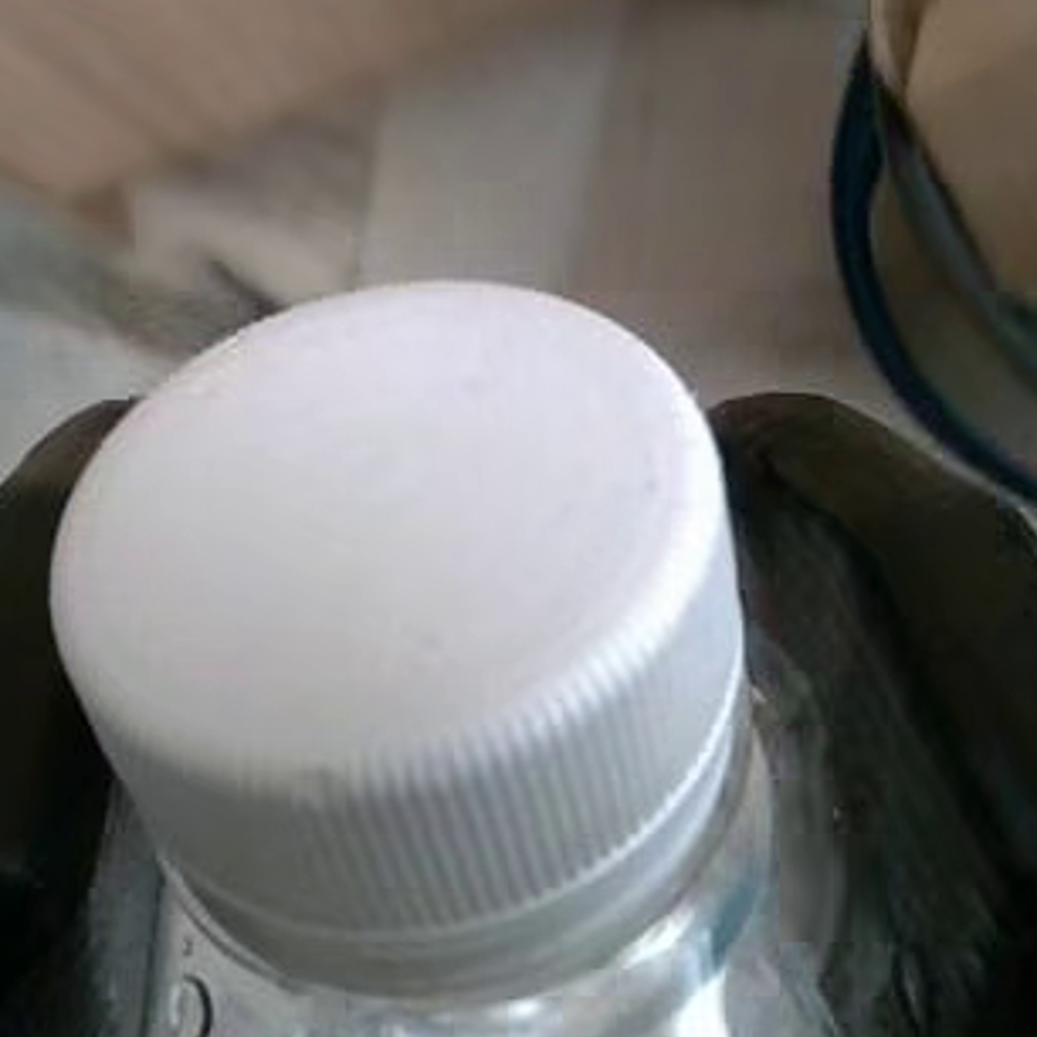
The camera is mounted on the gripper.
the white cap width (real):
1.2 inches
